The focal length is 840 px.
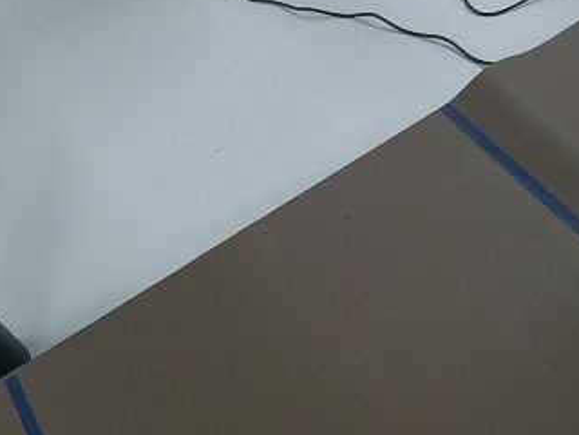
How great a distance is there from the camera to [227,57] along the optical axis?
38.12 inches

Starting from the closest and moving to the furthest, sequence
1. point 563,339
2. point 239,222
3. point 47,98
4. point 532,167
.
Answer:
point 563,339, point 532,167, point 239,222, point 47,98

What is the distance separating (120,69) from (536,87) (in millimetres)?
506

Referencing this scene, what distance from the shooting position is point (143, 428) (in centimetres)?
58.0

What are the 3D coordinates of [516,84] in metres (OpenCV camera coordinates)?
(0.186, -0.109, 0.694)

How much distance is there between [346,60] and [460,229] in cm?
35.4

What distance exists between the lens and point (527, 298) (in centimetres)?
57.0

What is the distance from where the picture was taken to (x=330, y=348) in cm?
58.3

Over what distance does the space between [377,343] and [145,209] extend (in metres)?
0.357

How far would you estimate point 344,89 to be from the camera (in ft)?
2.930

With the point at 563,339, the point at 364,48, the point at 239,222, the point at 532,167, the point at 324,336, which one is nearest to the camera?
the point at 563,339

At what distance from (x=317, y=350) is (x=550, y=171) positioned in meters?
0.224

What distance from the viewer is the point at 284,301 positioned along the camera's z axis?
617 millimetres

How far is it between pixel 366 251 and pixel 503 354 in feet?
0.439

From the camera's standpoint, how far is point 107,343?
0.632 metres

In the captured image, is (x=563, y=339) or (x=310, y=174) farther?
(x=310, y=174)

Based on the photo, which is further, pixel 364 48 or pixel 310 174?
pixel 364 48

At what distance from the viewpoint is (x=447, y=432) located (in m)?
0.524

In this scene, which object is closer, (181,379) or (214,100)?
(181,379)

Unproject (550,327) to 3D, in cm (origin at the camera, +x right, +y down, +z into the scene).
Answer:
(17.5, 7.3, 55.2)

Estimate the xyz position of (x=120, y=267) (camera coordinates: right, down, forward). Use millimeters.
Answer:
(-161, 48, 815)

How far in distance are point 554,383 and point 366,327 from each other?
13.4 cm

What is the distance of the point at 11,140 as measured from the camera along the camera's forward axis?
3.168 ft
